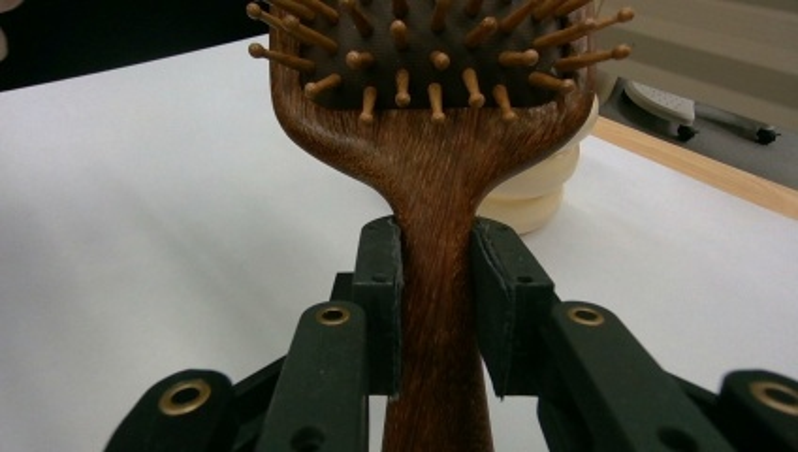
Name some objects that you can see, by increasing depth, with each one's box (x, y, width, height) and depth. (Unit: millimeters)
1. cream plastic object: [478, 100, 120, 134]; 267 mm
2. cream plastic object: [625, 81, 69, 43]; 1627 mm

